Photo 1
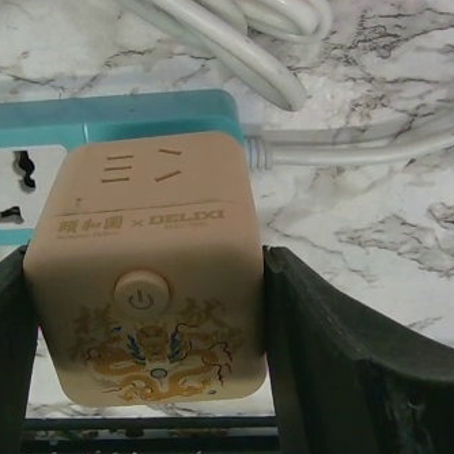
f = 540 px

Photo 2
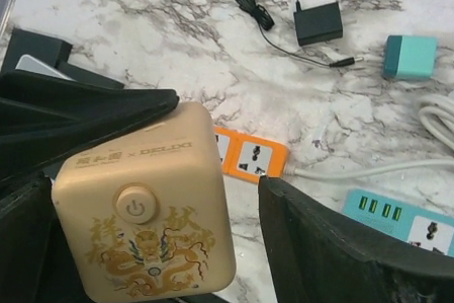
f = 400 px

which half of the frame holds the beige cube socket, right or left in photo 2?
left
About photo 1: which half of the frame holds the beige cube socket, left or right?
left
